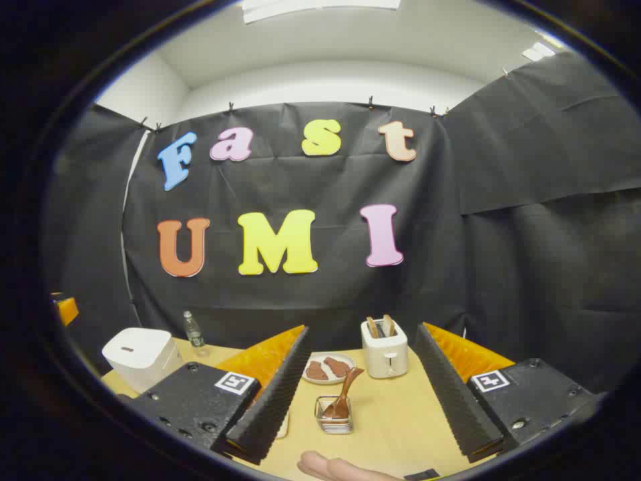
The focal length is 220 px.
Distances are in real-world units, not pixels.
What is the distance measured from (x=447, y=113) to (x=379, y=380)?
152.1cm

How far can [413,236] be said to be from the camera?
93.2 centimetres

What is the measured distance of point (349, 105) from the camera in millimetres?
989

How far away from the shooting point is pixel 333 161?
965mm

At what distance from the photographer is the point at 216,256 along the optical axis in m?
0.912

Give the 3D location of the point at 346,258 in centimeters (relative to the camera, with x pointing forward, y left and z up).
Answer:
(91.9, -10.9, -8.6)

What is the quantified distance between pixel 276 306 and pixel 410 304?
0.613 meters

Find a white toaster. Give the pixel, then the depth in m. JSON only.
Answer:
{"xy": [386, 354], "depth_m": 0.511}

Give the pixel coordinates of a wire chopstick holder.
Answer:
(334, 423)

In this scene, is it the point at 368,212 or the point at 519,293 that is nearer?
the point at 519,293

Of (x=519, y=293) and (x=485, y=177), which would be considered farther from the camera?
(x=485, y=177)

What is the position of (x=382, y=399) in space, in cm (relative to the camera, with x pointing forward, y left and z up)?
(41.8, -14.1, -49.4)

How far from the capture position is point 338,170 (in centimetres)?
96.8

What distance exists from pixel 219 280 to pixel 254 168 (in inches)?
24.10

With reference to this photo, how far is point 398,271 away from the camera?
36.21 inches

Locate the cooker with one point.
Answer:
[139,354]

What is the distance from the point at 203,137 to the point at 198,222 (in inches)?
21.41

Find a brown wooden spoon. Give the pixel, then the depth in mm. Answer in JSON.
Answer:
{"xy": [346, 390], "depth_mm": 375}

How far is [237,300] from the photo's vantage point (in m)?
0.891

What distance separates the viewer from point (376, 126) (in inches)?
38.75

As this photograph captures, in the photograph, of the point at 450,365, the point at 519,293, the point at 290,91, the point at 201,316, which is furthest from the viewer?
the point at 290,91
